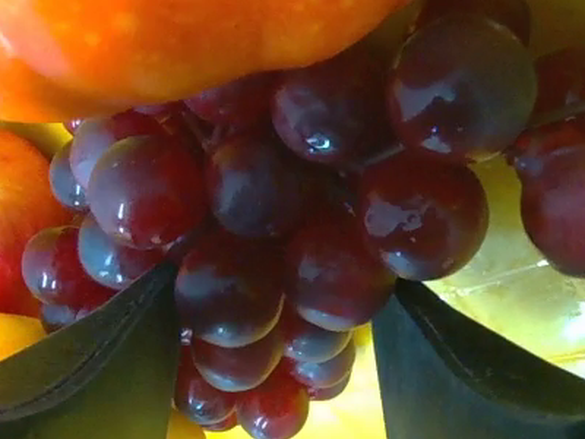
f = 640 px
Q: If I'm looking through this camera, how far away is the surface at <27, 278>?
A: about 5.9 inches
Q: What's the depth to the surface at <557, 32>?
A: about 4.2 inches
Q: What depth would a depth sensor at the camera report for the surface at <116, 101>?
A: about 3.0 inches
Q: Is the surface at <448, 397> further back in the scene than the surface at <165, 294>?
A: no
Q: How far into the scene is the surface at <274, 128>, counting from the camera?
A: about 4.2 inches
